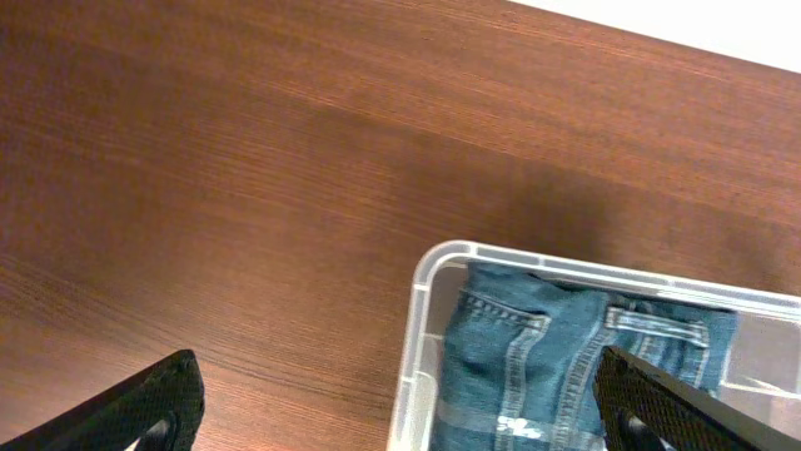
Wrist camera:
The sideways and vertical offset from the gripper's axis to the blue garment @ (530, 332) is 87 mm right and 113 mm down.
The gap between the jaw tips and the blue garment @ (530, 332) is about 203 mm.
